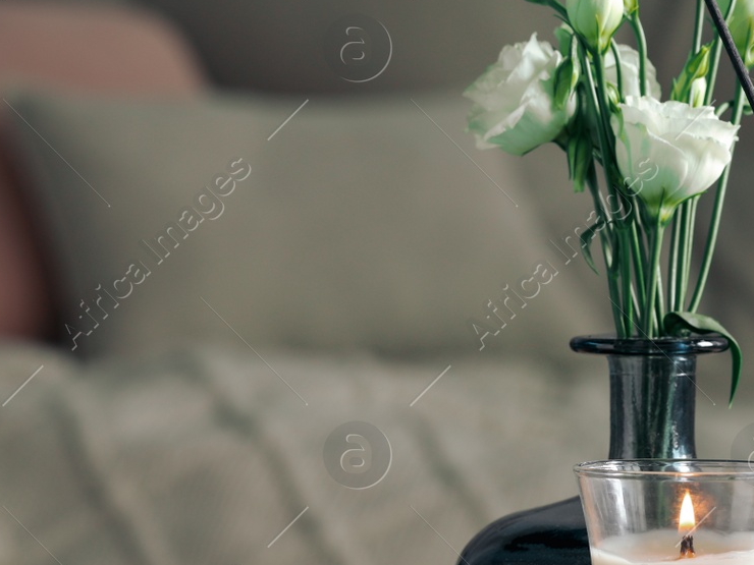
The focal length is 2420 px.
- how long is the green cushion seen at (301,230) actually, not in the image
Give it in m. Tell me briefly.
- 0.45 meters or so.
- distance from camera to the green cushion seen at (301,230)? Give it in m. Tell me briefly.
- Somewhere near 1.88 meters.
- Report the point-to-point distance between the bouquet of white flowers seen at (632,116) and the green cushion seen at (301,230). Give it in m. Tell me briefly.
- Approximately 0.94 meters.
